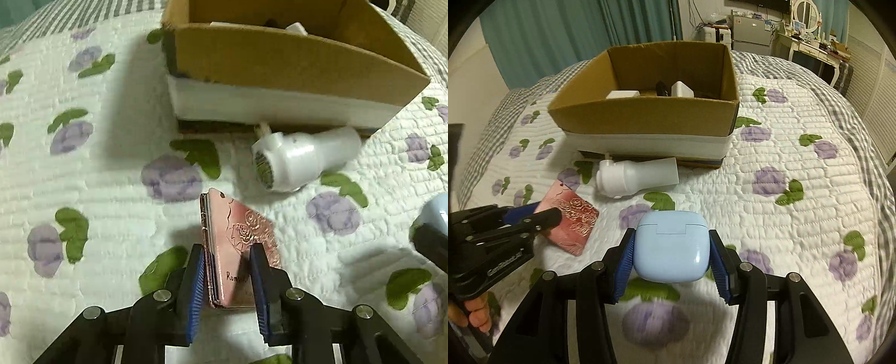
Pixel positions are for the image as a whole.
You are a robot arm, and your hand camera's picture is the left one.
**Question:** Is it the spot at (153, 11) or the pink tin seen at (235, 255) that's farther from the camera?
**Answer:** spot at (153, 11)

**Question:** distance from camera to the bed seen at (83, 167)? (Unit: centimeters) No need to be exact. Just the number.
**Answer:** 17

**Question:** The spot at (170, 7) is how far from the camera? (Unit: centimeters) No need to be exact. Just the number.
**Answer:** 11

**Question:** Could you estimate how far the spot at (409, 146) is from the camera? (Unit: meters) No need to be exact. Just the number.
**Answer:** 0.21

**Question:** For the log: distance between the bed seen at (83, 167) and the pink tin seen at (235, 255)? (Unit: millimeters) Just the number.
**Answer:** 148

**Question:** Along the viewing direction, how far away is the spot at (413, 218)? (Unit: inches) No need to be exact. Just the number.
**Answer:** 7

